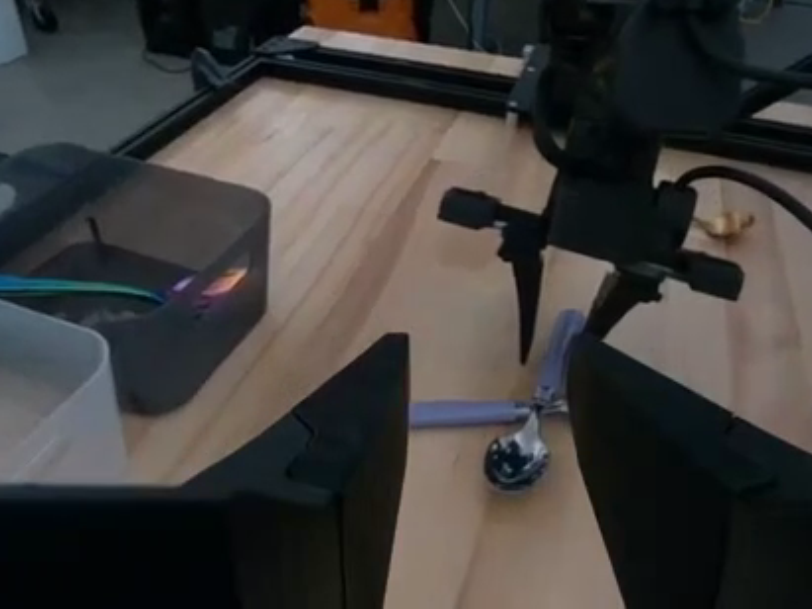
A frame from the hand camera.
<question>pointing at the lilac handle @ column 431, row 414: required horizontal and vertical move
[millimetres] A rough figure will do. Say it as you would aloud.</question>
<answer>left fifteen millimetres / down one hundred sixty millimetres</answer>
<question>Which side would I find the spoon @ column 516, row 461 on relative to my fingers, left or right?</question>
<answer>right</answer>
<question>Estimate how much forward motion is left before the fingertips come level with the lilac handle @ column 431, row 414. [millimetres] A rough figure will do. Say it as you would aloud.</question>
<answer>two hundred twenty-eight millimetres</answer>
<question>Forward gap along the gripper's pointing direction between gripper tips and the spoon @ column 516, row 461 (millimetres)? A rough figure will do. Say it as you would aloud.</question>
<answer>one hundred eighty-nine millimetres</answer>
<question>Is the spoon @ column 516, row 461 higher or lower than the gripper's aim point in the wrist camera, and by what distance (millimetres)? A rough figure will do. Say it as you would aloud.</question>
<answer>down one hundred sixty-four millimetres</answer>
